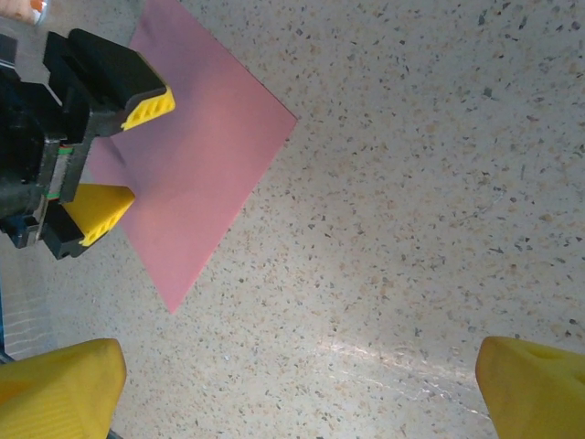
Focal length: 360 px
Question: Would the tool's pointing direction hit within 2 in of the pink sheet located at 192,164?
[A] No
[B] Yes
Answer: [A]

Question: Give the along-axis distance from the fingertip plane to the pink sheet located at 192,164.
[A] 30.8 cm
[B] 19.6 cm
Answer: [B]

